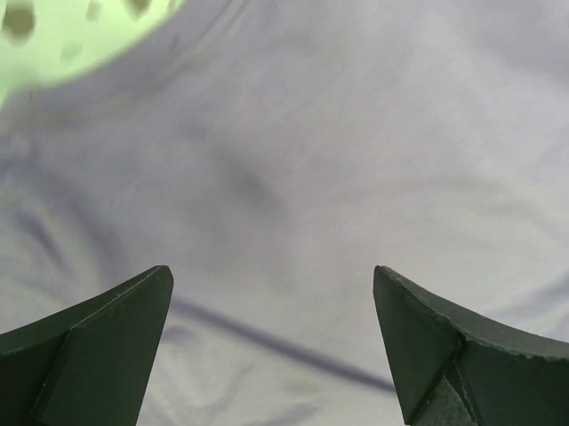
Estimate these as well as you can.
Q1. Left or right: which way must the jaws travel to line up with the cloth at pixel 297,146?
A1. For the cloth at pixel 297,146, it's right.

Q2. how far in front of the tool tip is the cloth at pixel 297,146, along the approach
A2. Roughly 9.8 cm.

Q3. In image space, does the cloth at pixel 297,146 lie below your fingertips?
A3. No.

